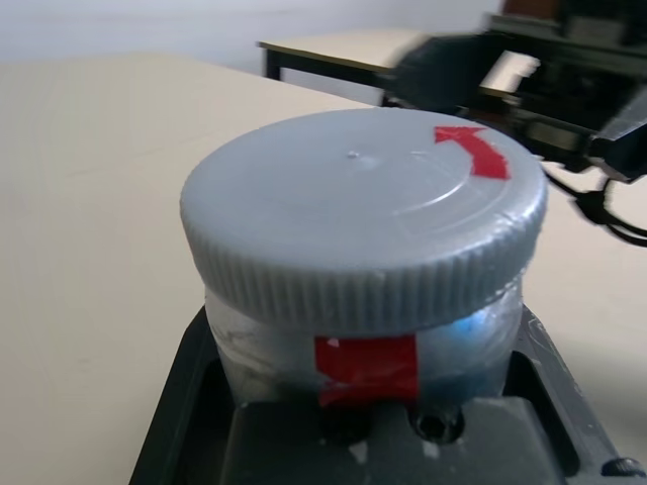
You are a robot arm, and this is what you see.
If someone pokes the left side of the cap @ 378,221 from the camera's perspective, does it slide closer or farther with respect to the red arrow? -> closer
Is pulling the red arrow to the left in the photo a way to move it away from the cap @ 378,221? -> no
